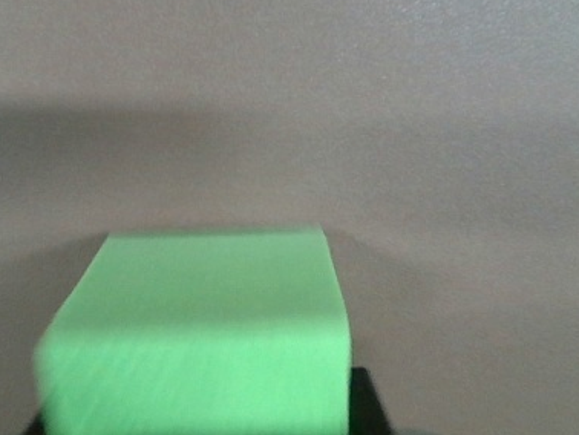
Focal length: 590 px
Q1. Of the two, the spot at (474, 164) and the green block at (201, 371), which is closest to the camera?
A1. The green block at (201, 371).

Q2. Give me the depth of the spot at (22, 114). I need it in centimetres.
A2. 16.2 centimetres.

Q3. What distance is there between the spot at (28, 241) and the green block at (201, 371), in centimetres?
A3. 8.5 centimetres.

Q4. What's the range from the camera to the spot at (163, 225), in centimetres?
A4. 17.3 centimetres.

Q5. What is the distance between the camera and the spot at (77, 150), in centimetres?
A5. 16.6 centimetres.

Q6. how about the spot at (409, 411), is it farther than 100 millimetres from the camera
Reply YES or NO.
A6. YES.

